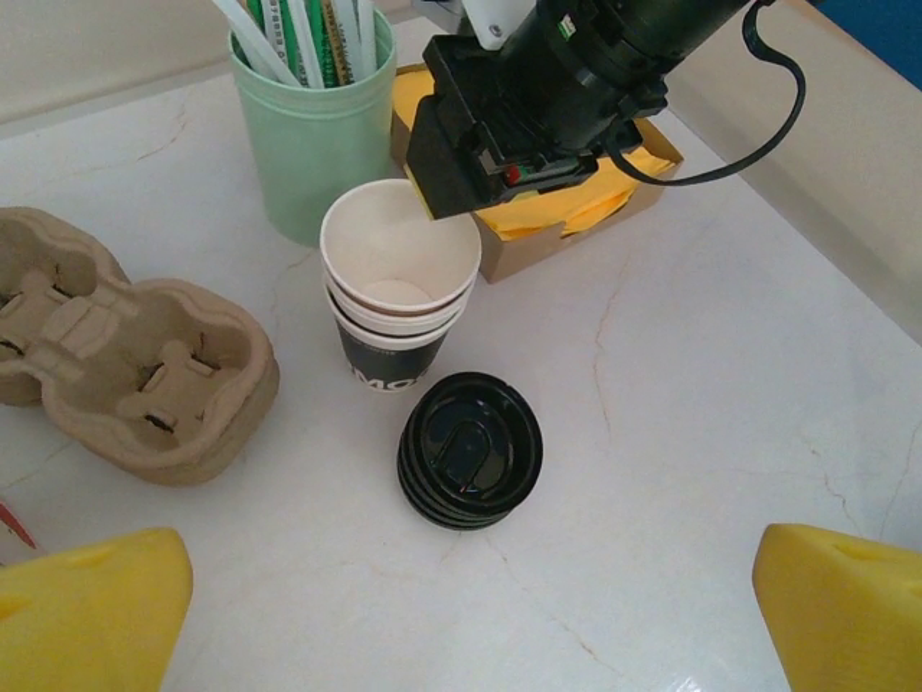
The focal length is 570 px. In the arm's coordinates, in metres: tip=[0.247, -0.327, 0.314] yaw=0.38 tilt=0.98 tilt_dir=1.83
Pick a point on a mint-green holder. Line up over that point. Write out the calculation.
Mint-green holder: at (319, 140)
Going straight down, the gripper lands at: (386, 636)
Error right in the image ≈ -0.067 m
Error up in the image ≈ 0.285 m
Image right, in the arm's axes = (cos(yaw), sin(yaw)) = (cos(0.38), sin(0.38)) = (0.929, 0.371)
Image up, in the arm's axes = (-sin(yaw), cos(yaw)) = (-0.371, 0.929)
Move = error right × image right + error up × image up = -0.067 × (0.929, 0.371) + 0.285 × (-0.371, 0.929) = (-0.168, 0.240) m
Goal = tip + move = (0.247, -0.327) + (-0.168, 0.240) = (0.079, -0.087) m
Length of the move = √((-0.168)² + 0.240²) = 0.293 m
Lined up to begin with (within 0.02 m)? 0.293 ≥ 0.02, so no
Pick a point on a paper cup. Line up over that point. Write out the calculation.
Paper cup: at (401, 263)
Going straight down, the gripper lands at: (386, 636)
Error right in the image ≈ -0.007 m, ignoring height (the point only appears right of the landing spot because of the viewpoint)
Error up in the image ≈ 0.214 m
Image right, in the arm's axes = (cos(yaw), sin(yaw)) = (cos(0.38), sin(0.38)) = (0.929, 0.371)
Image up, in the arm's axes = (-sin(yaw), cos(yaw)) = (-0.371, 0.929)
Move = error right × image right + error up × image up = -0.007 × (0.929, 0.371) + 0.214 × (-0.371, 0.929) = (-0.086, 0.196) m
Goal = tip + move = (0.247, -0.327) + (-0.086, 0.196) = (0.161, -0.131) m
Length of the move = √((-0.086)² + 0.196²) = 0.214 m
Lined up to begin with (within 0.02 m)? 0.214 ≥ 0.02, so no
